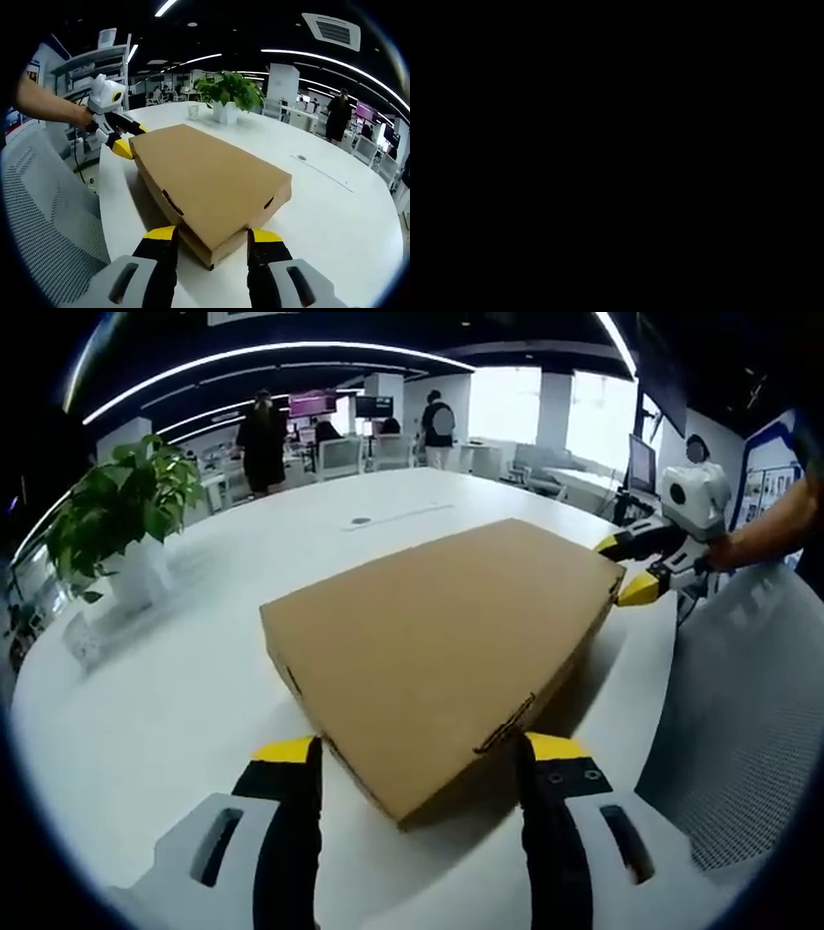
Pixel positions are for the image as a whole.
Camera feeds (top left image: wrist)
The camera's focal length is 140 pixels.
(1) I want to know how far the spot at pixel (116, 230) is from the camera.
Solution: Estimated at 16.7 cm.
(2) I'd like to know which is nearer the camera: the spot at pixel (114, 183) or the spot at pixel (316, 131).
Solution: It looks like the spot at pixel (114, 183) is nearer.
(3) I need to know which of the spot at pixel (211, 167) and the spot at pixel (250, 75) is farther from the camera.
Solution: The spot at pixel (250, 75), it's more distant.
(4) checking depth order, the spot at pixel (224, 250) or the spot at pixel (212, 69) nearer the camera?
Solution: It's the spot at pixel (224, 250).
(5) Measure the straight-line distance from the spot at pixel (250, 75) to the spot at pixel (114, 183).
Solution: The distance is about 657.0 cm.
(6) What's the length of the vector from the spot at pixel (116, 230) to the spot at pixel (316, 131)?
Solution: 336.5 cm
